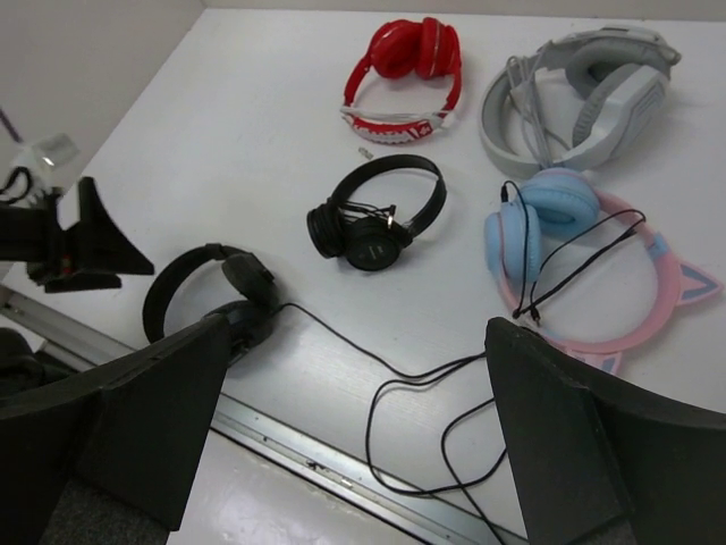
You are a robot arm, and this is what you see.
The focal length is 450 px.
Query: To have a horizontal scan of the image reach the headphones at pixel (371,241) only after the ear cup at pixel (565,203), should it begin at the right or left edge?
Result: right
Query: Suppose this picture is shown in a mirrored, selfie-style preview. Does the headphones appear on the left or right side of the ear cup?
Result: right
